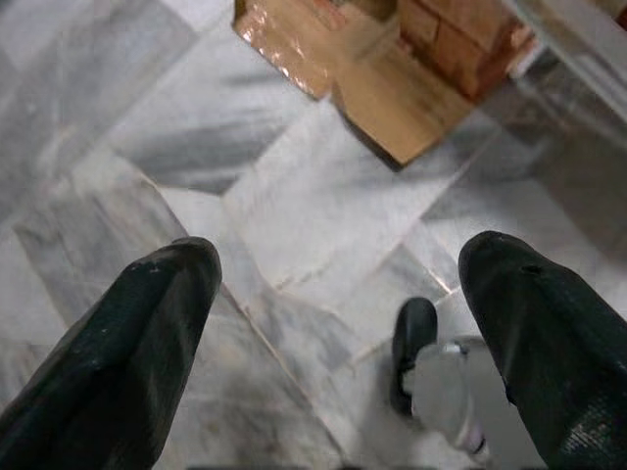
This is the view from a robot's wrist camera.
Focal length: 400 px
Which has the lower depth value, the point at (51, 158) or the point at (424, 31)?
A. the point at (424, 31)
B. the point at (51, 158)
A
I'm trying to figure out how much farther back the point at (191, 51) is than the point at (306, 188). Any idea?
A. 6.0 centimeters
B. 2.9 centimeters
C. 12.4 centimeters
C
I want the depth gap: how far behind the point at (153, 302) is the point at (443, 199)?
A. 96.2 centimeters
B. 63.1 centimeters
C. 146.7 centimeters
B
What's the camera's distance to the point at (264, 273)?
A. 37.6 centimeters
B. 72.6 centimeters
B
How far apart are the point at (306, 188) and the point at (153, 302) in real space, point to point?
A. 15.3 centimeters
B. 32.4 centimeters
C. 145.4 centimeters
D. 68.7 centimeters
D
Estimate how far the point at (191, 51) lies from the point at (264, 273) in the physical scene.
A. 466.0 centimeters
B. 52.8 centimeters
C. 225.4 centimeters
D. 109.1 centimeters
B
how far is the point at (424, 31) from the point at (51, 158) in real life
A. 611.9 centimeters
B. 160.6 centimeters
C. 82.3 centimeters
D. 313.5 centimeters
C
